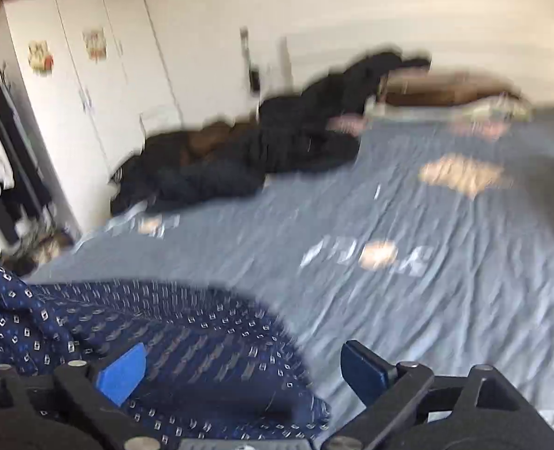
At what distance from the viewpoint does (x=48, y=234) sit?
1.99 metres

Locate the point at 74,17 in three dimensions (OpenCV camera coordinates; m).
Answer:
(-1.316, -1.484, 1.757)

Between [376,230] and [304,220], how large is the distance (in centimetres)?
15.1

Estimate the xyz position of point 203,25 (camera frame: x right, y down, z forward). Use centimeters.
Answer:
(-47.5, -143.8, 213.4)

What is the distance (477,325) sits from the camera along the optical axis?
0.35 meters

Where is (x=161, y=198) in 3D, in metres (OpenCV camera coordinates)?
(-0.303, -0.074, 0.883)

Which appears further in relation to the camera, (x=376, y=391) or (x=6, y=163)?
(x=6, y=163)

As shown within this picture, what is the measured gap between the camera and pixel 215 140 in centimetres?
139.0

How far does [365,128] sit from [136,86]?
1.80m

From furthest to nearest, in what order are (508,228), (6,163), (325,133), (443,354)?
(6,163)
(325,133)
(508,228)
(443,354)

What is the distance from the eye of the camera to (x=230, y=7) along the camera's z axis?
1.97m

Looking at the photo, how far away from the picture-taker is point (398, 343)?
363 millimetres

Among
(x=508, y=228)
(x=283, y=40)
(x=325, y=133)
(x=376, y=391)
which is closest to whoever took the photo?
(x=376, y=391)

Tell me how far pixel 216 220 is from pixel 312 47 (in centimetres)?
148.5

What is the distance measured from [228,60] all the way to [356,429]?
97.36 inches

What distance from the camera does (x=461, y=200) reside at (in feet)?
2.09

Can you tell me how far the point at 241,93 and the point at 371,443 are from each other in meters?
2.44

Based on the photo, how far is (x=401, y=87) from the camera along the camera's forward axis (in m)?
1.28

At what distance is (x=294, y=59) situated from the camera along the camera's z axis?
6.179 feet

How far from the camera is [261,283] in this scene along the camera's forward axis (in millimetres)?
524

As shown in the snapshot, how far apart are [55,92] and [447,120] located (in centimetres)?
216.7

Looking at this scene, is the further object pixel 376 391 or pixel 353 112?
pixel 353 112

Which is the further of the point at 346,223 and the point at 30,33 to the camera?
the point at 30,33
